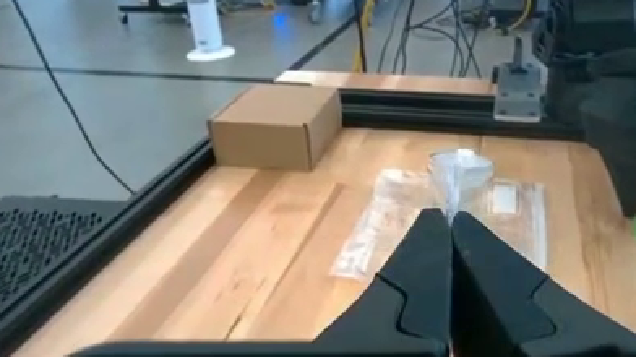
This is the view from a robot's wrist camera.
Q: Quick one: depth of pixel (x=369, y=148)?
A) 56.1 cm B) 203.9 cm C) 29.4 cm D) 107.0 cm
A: A
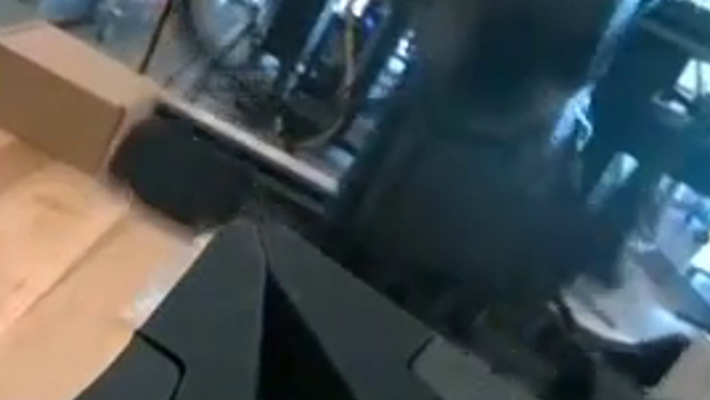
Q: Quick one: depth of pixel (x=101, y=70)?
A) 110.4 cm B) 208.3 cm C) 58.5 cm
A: C
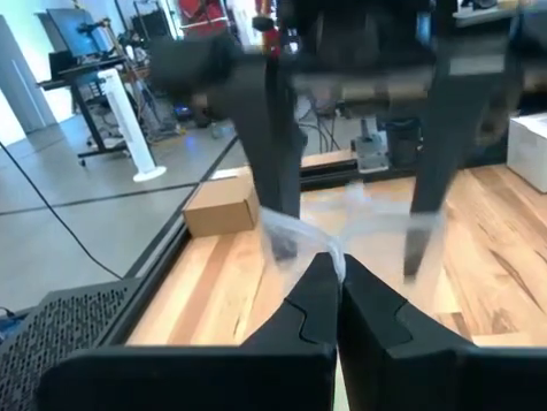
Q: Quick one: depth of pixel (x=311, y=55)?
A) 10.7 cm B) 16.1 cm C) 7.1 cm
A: B
